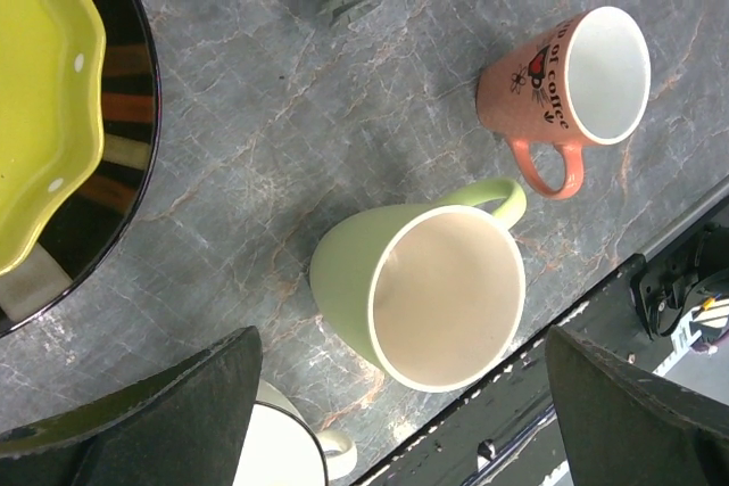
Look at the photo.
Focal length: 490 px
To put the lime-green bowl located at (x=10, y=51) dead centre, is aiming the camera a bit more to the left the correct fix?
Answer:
yes
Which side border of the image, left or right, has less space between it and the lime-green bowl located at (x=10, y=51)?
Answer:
left
